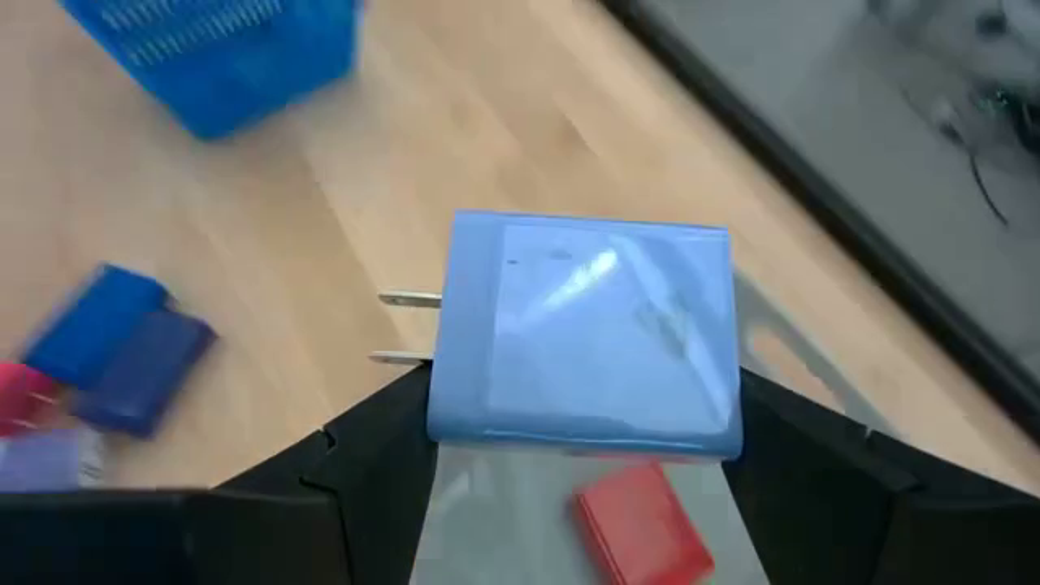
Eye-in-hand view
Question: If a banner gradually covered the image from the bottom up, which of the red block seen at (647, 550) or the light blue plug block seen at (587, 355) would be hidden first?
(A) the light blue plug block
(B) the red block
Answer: B

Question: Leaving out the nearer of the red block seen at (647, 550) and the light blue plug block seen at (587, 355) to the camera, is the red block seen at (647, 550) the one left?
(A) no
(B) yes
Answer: B

